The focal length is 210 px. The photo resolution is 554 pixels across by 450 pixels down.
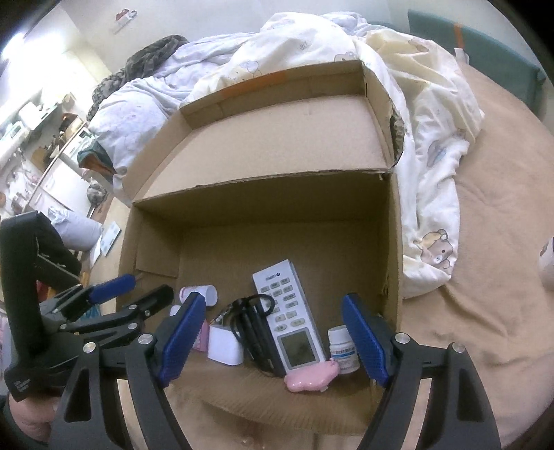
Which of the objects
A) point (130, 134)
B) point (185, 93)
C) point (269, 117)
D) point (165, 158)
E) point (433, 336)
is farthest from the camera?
point (185, 93)

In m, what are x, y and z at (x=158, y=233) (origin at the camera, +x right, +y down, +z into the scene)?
(-0.164, -0.010, 0.267)

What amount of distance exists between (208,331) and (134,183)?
219 mm

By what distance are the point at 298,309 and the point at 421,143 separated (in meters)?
0.272

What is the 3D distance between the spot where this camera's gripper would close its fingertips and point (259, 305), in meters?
0.100

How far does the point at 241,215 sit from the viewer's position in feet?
0.790

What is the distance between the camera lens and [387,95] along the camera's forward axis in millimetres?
121

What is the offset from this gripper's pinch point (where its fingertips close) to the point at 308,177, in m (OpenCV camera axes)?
(0.022, -0.081, 0.016)

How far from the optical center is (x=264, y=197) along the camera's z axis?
189 millimetres

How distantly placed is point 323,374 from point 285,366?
5.0 cm

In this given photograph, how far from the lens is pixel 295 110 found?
22.2 centimetres

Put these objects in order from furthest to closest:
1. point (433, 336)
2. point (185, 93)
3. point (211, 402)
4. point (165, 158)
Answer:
point (185, 93)
point (165, 158)
point (433, 336)
point (211, 402)

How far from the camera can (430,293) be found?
7.50 inches

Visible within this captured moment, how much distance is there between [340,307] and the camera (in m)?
0.207

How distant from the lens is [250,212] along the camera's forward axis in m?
0.229

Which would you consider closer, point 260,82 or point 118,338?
point 118,338

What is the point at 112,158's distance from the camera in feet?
1.257

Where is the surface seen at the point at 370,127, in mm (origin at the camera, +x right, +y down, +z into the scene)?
(83, -100, 156)

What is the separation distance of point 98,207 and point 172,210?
2.539 metres

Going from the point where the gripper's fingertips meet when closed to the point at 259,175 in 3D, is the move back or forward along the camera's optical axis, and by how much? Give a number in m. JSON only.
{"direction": "forward", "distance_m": 0.028}

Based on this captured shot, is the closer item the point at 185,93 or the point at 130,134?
the point at 130,134

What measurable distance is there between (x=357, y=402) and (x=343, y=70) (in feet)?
1.176

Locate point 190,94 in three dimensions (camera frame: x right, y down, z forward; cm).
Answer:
(-17.0, -29.1, 32.7)

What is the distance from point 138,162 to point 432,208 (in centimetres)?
38.4

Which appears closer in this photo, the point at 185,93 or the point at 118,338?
the point at 118,338

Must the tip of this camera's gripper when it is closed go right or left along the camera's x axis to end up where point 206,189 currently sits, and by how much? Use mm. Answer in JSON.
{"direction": "left", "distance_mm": 63}

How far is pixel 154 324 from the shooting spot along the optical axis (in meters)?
0.247
